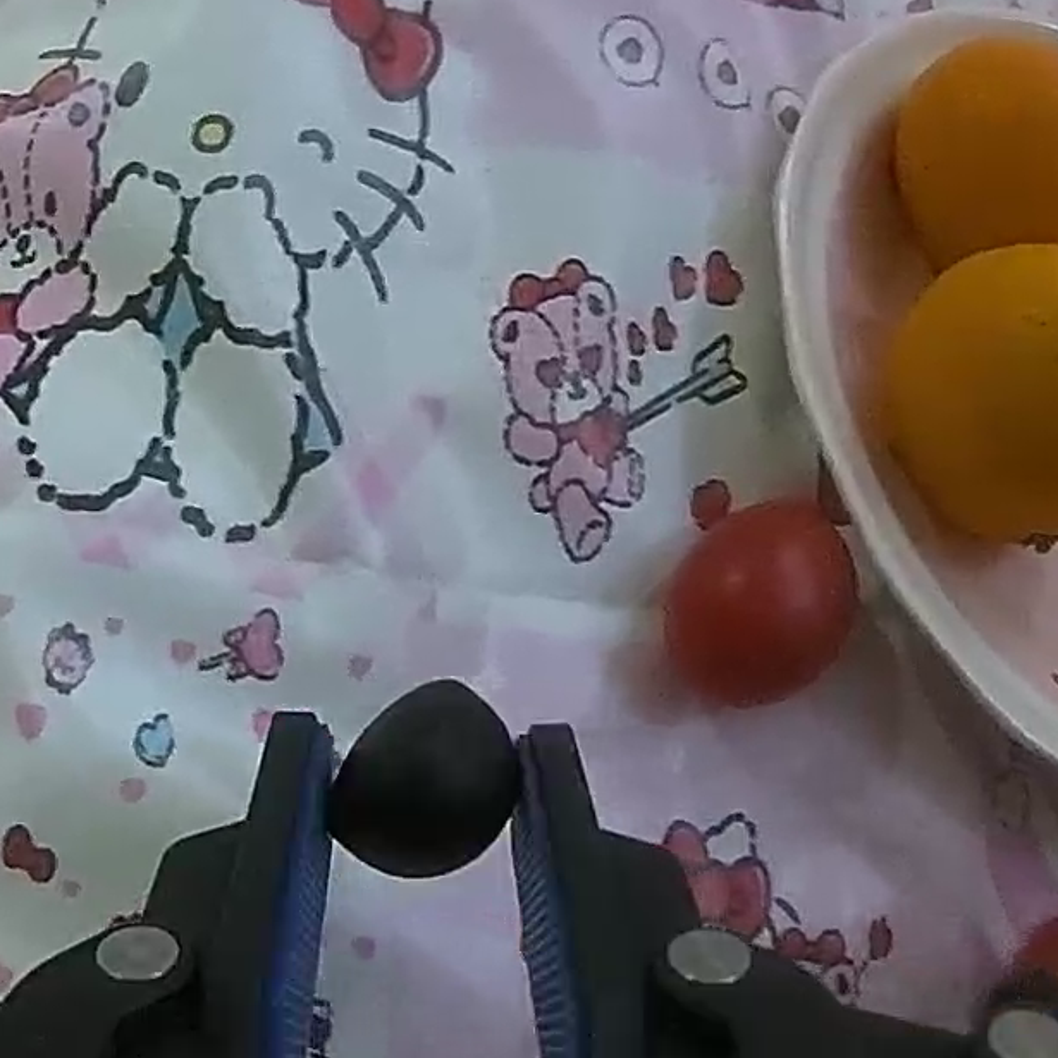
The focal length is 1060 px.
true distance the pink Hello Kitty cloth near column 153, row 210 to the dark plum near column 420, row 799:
116mm
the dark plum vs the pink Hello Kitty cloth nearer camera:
The dark plum
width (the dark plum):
22mm
